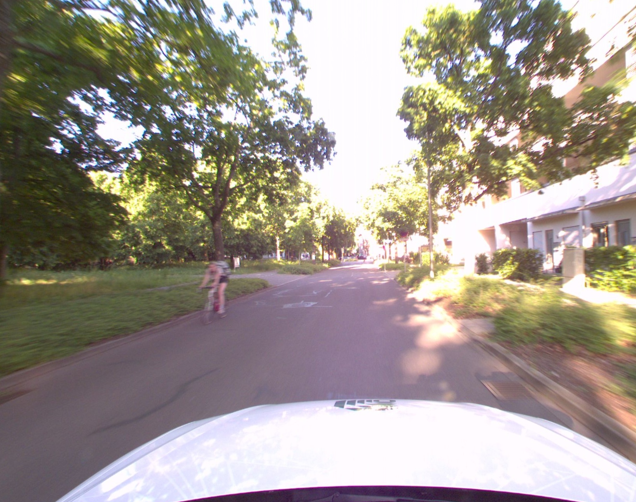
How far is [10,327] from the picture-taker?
6.90 meters

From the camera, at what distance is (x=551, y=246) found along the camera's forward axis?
21.4m

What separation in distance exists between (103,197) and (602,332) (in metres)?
17.7

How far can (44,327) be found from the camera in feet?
24.1

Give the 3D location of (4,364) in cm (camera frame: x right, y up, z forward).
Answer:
(-437, -159, 587)

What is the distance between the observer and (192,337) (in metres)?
8.34

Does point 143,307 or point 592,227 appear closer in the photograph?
point 143,307

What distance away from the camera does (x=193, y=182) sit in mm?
17651

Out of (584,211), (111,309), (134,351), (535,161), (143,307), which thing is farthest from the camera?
(584,211)

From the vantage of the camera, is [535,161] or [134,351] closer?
[134,351]

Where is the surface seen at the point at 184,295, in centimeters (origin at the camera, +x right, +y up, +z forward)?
(-415, -141, 1261)

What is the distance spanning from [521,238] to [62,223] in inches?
1198

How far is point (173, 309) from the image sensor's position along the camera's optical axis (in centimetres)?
1107

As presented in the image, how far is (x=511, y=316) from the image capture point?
20.6ft

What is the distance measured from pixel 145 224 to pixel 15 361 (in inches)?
1277

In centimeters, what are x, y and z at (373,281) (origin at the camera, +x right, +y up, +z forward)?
(350, -183, 2258)

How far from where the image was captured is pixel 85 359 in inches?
278

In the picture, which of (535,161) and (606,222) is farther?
(606,222)

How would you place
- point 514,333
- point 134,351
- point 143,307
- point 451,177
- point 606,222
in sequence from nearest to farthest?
point 514,333, point 134,351, point 143,307, point 451,177, point 606,222

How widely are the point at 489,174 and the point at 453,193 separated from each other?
15.3 ft

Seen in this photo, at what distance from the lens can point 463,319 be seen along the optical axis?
331 inches

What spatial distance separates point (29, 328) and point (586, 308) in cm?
900

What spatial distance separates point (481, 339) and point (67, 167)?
17.4 meters
